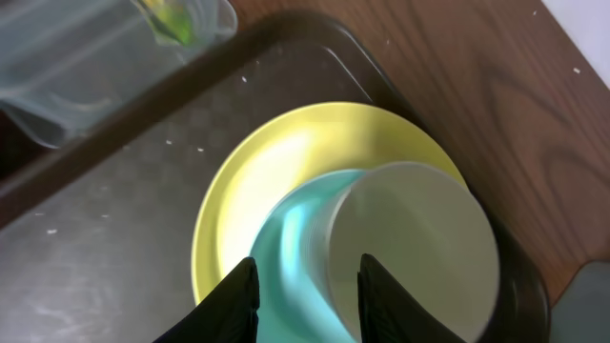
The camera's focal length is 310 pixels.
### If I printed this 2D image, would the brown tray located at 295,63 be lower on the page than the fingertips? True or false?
False

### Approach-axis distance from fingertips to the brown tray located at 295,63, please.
155mm

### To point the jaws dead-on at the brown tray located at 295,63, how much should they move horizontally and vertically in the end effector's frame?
Left 5mm / up 49mm

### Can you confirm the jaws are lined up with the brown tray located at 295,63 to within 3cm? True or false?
False

